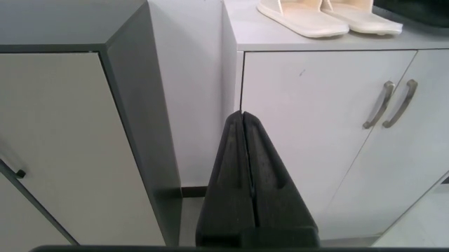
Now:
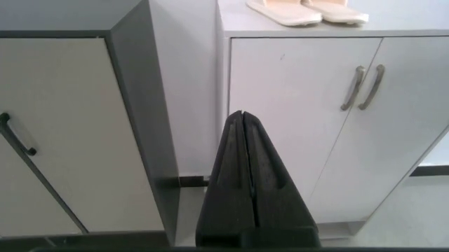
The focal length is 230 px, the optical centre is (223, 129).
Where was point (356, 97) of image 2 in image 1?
[382, 114]
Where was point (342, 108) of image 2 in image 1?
[365, 126]
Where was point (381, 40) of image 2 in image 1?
[415, 53]
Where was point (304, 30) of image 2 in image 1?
[328, 42]
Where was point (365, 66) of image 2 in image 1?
[395, 81]
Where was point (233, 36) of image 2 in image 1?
[247, 49]
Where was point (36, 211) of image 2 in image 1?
[29, 231]
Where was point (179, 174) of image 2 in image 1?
[182, 184]
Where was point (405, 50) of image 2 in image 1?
[442, 63]
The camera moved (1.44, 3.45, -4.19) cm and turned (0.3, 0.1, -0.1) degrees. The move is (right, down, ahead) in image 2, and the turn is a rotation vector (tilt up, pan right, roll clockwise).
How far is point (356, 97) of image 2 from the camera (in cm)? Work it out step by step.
Match in image 1: (382, 114)
Lens distortion: small
With the camera's turn undone = (382, 114) rotated by (-0.3, -0.1, 0.1) degrees = (381, 116)
Shift in x = 381 - 356 = 25 px
Pixels from centre = 381 - 223 = 158 px
Depth = (focal length * move right - pixels from centre * move ahead) / shift = (230 * 1.44 - 158 * (-4.19)) / 25 = (331.2 - (-662.02)) / 25 = 993.22 / 25 = 39.7 cm
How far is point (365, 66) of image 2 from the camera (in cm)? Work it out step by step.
Match in image 1: (395, 81)
Lens distortion: small
With the camera's turn undone = (395, 81) rotated by (-0.3, -0.1, 0.1) degrees = (394, 83)
Shift in x = 394 - 365 = 29 px
Pixels from centre = 394 - 223 = 171 px
Depth = (focal length * move right - pixels from centre * move ahead) / shift = (230 * 1.44 - 171 * (-4.19)) / 29 = (331.2 - (-716.49)) / 29 = 1047.69 / 29 = 36.1 cm
